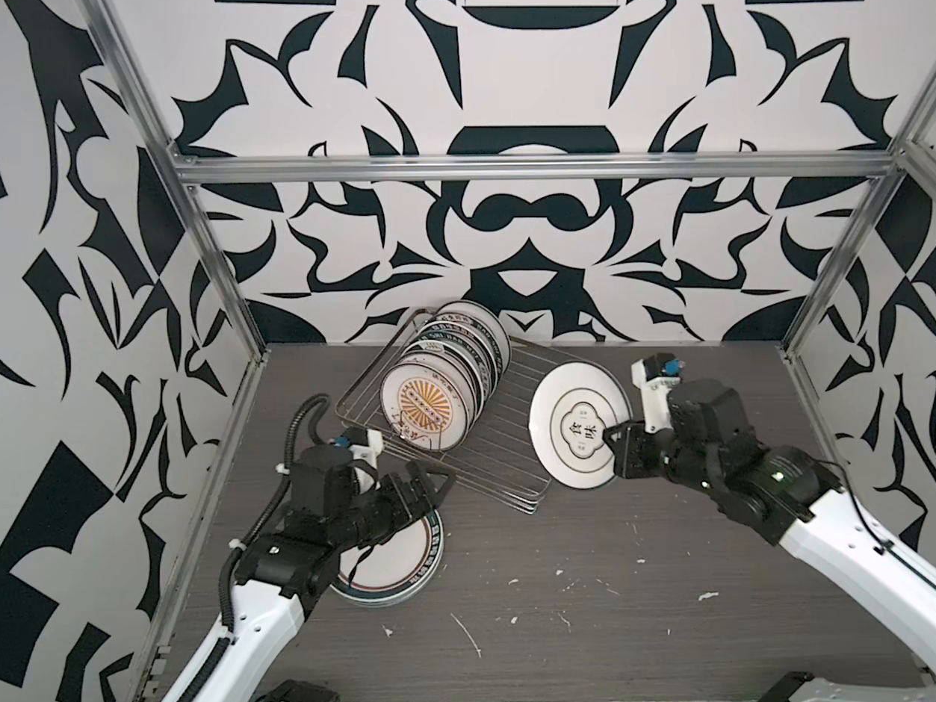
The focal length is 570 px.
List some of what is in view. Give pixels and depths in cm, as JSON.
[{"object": "aluminium frame crossbar", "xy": [185, 166], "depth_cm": 93.1}]
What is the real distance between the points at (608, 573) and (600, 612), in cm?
6.3
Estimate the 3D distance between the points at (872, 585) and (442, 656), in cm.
58.8
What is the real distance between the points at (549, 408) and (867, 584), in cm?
44.5
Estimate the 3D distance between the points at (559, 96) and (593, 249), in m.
0.29
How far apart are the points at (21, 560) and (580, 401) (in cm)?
70.5
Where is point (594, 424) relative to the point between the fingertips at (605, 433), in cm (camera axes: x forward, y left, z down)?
1.0, 1.2, -1.2
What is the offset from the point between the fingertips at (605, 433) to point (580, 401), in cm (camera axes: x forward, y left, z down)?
2.3, 3.1, -4.3
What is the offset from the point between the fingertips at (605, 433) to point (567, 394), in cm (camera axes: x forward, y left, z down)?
4.2, 4.6, -5.3
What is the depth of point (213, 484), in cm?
107.2
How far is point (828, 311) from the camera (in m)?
1.16
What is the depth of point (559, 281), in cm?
114.8
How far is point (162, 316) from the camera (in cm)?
95.6
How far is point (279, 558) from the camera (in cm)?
55.5
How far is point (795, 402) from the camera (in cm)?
115.6
